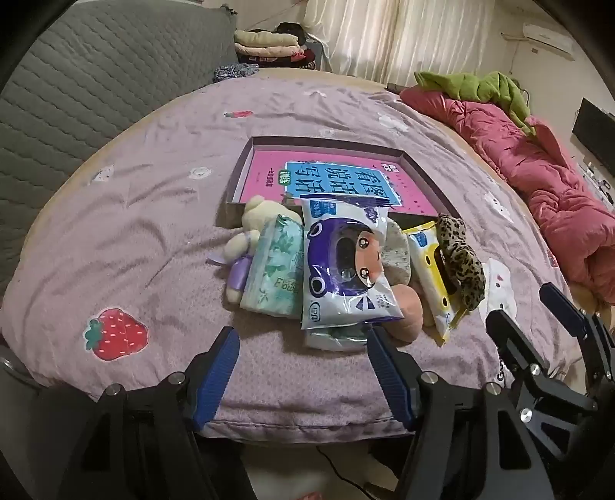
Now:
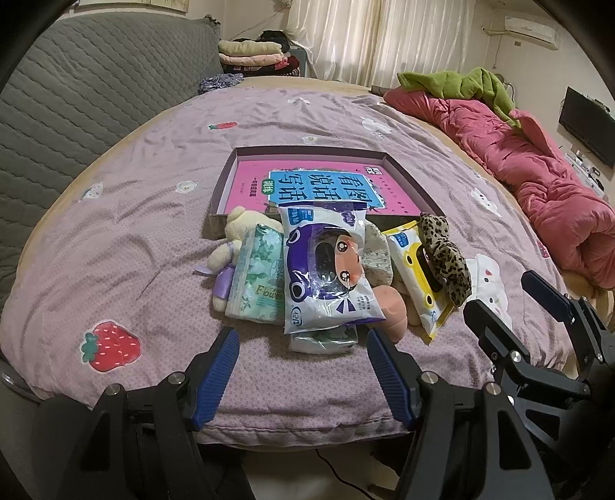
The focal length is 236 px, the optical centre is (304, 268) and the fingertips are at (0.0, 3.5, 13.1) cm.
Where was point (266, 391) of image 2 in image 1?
[277, 387]
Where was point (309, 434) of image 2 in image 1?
[317, 431]
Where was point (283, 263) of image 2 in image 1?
[303, 256]
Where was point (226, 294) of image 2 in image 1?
[241, 285]
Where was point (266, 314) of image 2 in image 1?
[283, 308]
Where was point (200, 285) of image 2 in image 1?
[213, 275]
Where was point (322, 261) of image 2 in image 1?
[343, 257]
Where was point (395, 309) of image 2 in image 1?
[413, 309]
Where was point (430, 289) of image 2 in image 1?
[446, 291]
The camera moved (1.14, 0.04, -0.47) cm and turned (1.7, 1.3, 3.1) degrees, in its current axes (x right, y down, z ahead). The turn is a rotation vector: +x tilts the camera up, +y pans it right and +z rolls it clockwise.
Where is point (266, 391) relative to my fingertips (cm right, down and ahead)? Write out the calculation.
In image 1: (277, 387)
Lens distortion: too large to triangulate
Estimated depth ~ 17.0 cm
Right of the camera ~ -3.1 cm
Down from the camera ~ 9.9 cm
Offset = (right, down, depth) - fingertips = (-3.1, 9.9, 17.0) - (0.0, 3.5, 13.1) = (-3.1, 6.4, 3.9) cm
Is that point where the fingertips would close? no
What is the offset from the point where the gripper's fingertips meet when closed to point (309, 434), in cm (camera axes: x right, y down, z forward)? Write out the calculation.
In image 1: (317, 431)
Lens distortion: too large to triangulate
Estimated depth ~ 16.9 cm
Right of the camera ~ 0.4 cm
Down from the camera ~ 14.4 cm
Offset = (right, down, depth) - fingertips = (0.4, 14.4, 16.9) - (0.0, 3.5, 13.1) = (0.4, 10.9, 3.8) cm
Is that point where the fingertips would close? no
